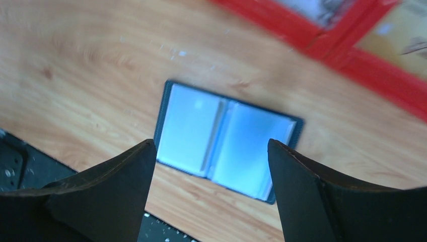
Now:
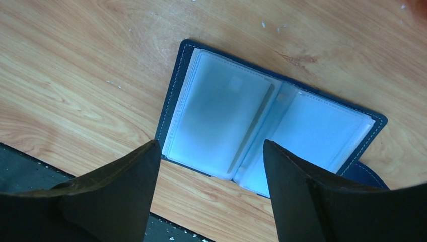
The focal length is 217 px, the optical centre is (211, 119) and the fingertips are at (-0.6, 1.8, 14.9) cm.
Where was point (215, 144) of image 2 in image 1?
[191, 147]
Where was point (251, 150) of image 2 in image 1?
[216, 152]
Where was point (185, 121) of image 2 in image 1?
[170, 133]
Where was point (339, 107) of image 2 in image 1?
[269, 114]
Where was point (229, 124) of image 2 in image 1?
[198, 132]
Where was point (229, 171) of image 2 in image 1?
[202, 169]
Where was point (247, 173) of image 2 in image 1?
[216, 171]
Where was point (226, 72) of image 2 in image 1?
[193, 97]
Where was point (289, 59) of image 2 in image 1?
[231, 86]
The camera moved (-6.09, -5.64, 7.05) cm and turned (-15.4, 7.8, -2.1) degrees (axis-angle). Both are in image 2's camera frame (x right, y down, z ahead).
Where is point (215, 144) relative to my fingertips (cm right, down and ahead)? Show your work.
Match in image 1: (191, 147)
Lens distortion: small
With the camera's turn undone = (191, 147) rotated by (15.4, -7.8, 2.1) degrees = (160, 87)
Parallax in y = 87 - 144 = -57 px
Pixels from centre = 87 - 119 = -32 px
Depth = (focal length * move down - pixels from centre * move ahead) / parallax = (217 * (-5.64) - (-32) * 7.05) / (-57) = (-1223.88 - (-225.6)) / (-57) = -998.28 / (-57) = 17.5 cm
Right of the camera = (x - centre x) * depth / focal length = (215 - 211) * 17.5 / 217 = 0.3 cm
Down from the camera = (y - centre y) * depth / focal length = (144 - 119) * 17.5 / 217 = 2.0 cm
Offset = (right, down, depth) - fingertips = (0.3, 2.0, 17.5) - (-0.6, 1.8, 14.9) = (0.9, 0.2, 2.6) cm
Between the fingers? no
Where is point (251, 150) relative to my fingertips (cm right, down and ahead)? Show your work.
Match in image 1: (216, 152)
Lens distortion: small
With the camera's turn undone = (216, 152) rotated by (15.4, -7.8, 2.1) degrees = (186, 93)
Parallax in x = 186 - 251 = -65 px
Pixels from centre = 186 - 211 = -25 px
Depth = (focal length * move right - pixels from centre * move ahead) / parallax = (217 * (-6.09) - (-25) * 7.05) / (-65) = (-1321.53 - (-176.25)) / (-65) = -1145.28 / (-65) = 17.6 cm
Right of the camera = (x - centre x) * depth / focal length = (251 - 211) * 17.6 / 217 = 3.2 cm
Down from the camera = (y - centre y) * depth / focal length = (150 - 119) * 17.6 / 217 = 2.5 cm
Offset = (right, down, depth) - fingertips = (3.2, 2.5, 17.6) - (-0.6, 1.8, 14.9) = (3.8, 0.7, 2.7) cm
Between the fingers? no
